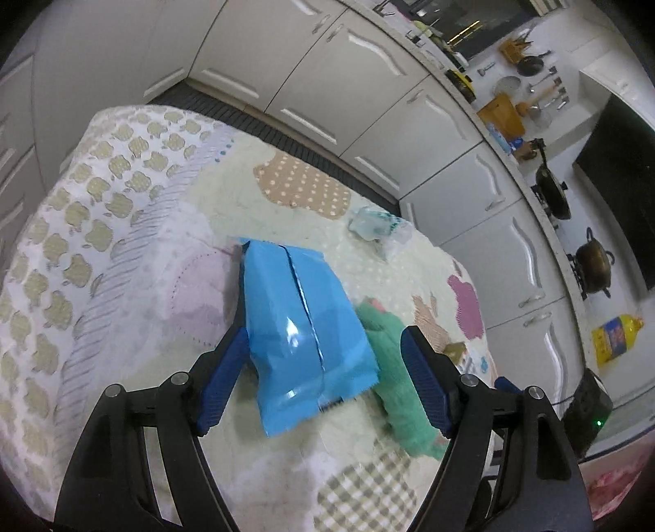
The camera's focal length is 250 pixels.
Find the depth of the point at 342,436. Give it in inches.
6.0 inches.
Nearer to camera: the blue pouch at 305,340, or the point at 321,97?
The blue pouch at 305,340.
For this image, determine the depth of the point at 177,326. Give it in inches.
4.8 inches.
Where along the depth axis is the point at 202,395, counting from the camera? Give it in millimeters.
68 millimeters.
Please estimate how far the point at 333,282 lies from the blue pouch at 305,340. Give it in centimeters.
4.5 centimeters.
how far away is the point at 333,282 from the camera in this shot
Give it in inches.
6.1 inches.
